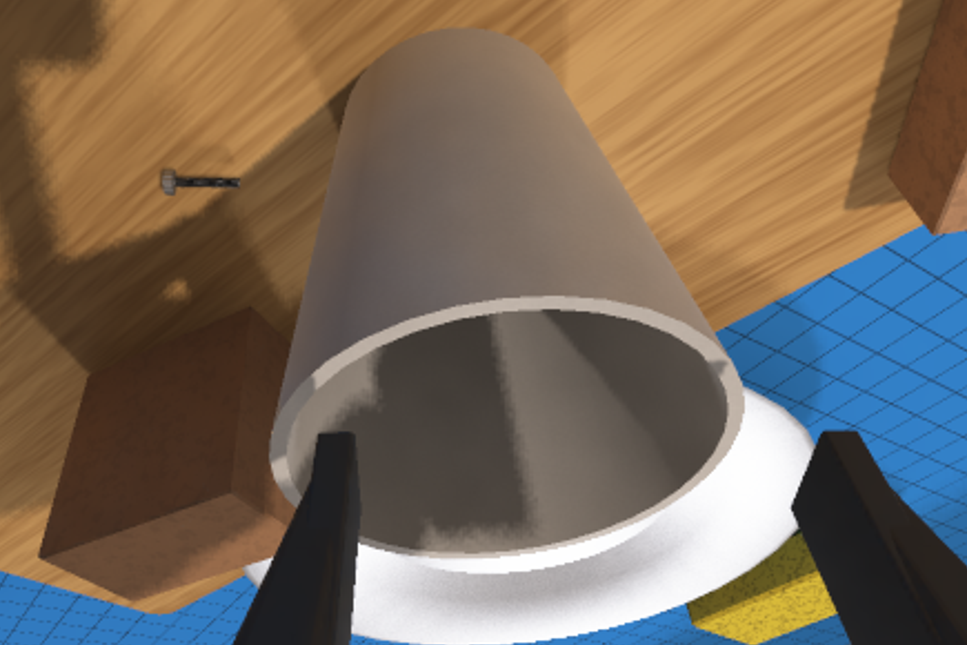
Q1. Advance the TCP 2 inches along its approach direction: would it remain short of the box at <174, 463>?
A1. Yes

Q2. Is the gap between the fingertips and the sponge at <765, 597> smaller than 23 inches?
A2. Yes

Q3. In 3D, how far are the fingertips from the cup? Use a full sentence.
A3. The distance from the fingertips to the cup is 3.4 inches.

Q4. How far to the side of the end effector does the box at <174, 463> lie? Use a full sentence.
A4. Centering the tool tip on the box at <174, 463> calls for a sideways translation of 3.8 inches left.

Q5. State the lateral offset of the bolt with respect to the gripper tips. Use a full sentence.
A5. I need to move sideways to line up with the bolt, and the move is 3.6 inches left.

Q6. Say whether the arm needs to shift left or right to align with pixel <141, 501>. Use a full sentence.
A6. The side of the gripper that pixel <141, 501> is on is the left.

Q7. Moving forward 2.8 inches along where it's aimed, does the hand stay short of pixel <814, 134>?
A7. Yes

